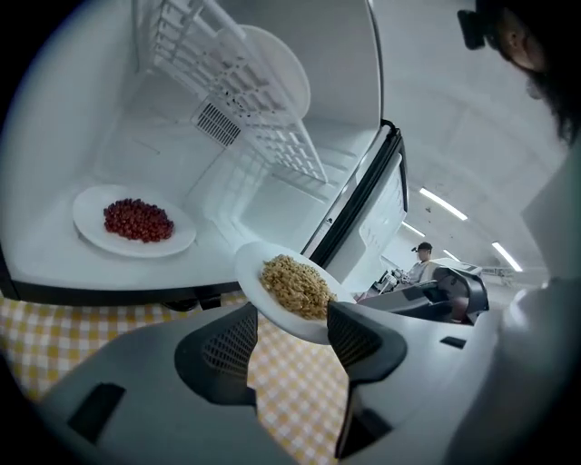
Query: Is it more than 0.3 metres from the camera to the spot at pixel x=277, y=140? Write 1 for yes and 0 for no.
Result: 0
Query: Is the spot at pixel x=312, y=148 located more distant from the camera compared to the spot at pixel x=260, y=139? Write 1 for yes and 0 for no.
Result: 0
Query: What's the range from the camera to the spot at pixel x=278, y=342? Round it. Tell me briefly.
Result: The depth of the spot at pixel x=278, y=342 is 0.18 metres.
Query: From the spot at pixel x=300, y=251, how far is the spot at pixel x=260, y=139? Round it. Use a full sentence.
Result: A straight line from the spot at pixel x=300, y=251 to the spot at pixel x=260, y=139 would be 0.25 metres long.
